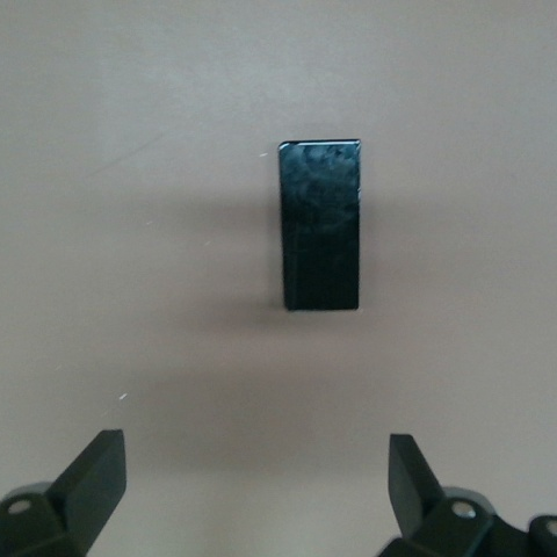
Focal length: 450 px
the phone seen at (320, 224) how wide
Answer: 7 cm.
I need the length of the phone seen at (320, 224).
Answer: 15 cm.
